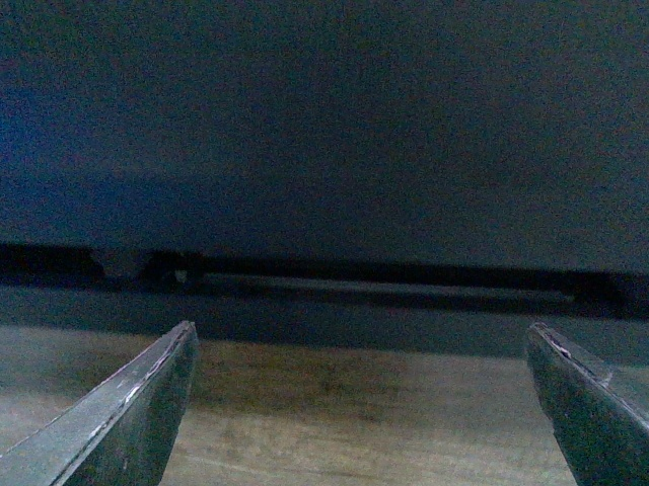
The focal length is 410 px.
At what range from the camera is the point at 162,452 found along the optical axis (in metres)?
0.09

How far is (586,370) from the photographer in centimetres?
8.0

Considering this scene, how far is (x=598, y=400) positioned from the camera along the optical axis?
7.7 cm

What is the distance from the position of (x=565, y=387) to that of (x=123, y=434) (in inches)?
3.47

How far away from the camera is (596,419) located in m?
0.08

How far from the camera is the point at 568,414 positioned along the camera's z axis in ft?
0.28

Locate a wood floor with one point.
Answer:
[355, 426]

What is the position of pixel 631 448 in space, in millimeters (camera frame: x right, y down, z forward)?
(54, 35, 70)

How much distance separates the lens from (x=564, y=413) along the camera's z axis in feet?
0.28

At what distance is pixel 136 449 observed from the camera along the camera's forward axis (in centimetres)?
7.4

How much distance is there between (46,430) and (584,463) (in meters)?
0.10

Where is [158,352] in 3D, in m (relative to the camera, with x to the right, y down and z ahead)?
(-0.035, 0.022, 0.084)

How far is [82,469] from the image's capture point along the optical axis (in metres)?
0.06
